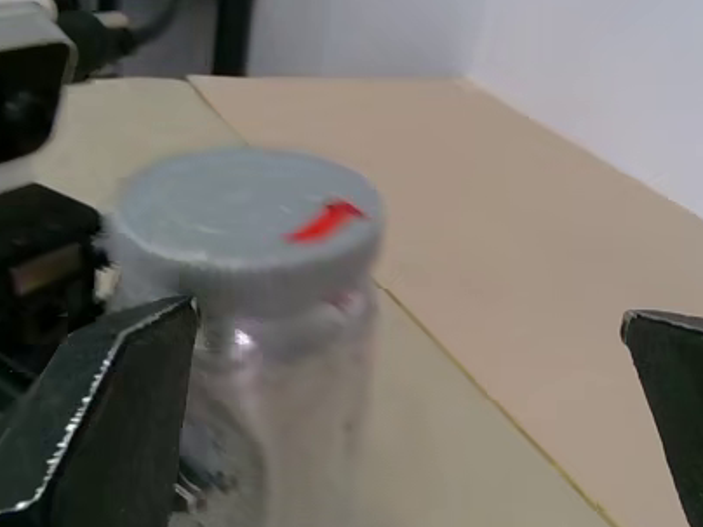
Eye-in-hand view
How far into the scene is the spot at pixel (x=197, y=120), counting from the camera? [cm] 65.2 centimeters.
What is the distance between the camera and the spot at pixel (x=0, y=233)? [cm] 16.5 centimeters.
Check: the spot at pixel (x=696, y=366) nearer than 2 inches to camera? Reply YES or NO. NO.
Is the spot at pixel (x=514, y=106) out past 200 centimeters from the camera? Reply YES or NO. NO.
